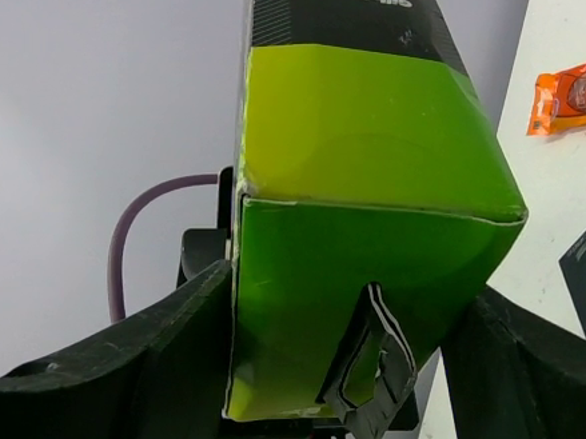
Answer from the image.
For this image, determine the depth of the spot at (538, 10). Roughly is fine. Say it as you would aloud.
=> Sixty-seven centimetres
If I'm looking through this camera, how far away is the spot at (191, 232)? Roughly is fine. Say it as you would aloud.
=> Twenty-six centimetres
Of the two, the spot at (539, 244) and the spot at (377, 343), which is closest to the camera?
=> The spot at (377, 343)
The spot at (63, 310) vs the spot at (553, 278): is the first one nearer the camera? Answer yes or no.
=> No
